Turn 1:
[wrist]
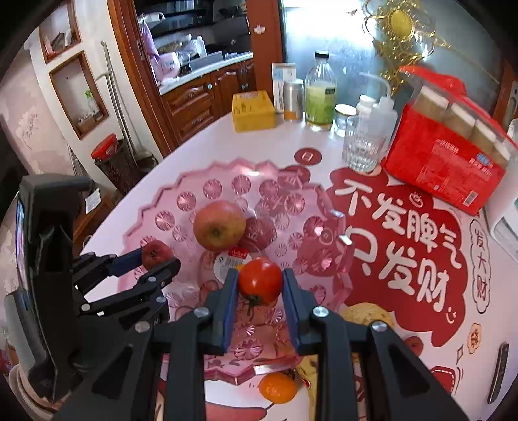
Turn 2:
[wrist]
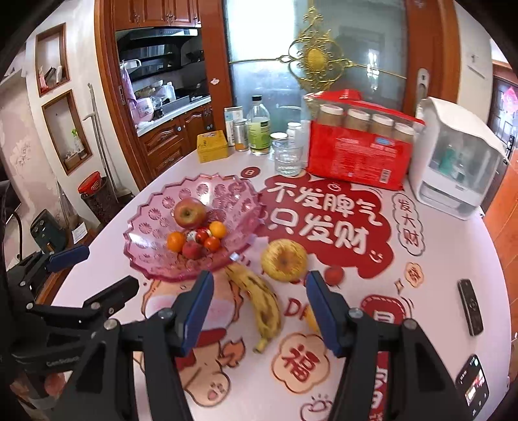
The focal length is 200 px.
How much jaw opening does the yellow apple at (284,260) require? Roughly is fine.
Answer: 71mm
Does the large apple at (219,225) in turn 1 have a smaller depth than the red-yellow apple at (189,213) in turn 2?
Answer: yep
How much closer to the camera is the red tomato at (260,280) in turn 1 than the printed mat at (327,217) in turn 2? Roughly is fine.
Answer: 306mm
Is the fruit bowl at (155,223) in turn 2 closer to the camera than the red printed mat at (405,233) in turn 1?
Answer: nope
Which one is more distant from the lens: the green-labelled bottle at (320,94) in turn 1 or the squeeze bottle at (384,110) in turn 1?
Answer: the green-labelled bottle
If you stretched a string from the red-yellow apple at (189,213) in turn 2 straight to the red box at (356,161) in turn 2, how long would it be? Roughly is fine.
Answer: 408mm
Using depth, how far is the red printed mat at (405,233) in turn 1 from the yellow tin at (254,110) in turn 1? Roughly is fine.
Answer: 414mm
